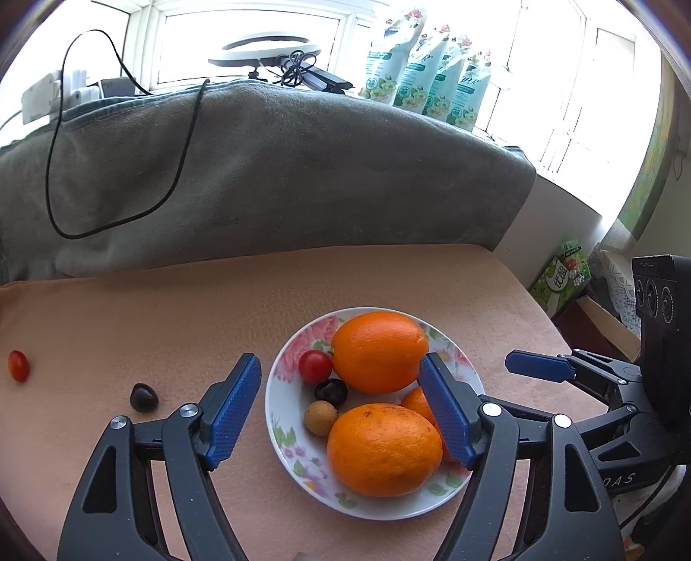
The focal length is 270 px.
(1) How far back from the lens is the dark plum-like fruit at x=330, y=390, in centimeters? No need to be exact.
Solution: 19 cm.
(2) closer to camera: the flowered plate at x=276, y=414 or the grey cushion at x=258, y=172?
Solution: The flowered plate.
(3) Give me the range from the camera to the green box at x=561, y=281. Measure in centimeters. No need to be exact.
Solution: 56 cm.
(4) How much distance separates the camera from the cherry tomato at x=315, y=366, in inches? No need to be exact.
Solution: 7 in.
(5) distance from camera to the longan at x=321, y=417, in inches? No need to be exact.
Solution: 6 in.
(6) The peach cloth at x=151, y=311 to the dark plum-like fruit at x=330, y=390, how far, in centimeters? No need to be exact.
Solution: 19 cm.
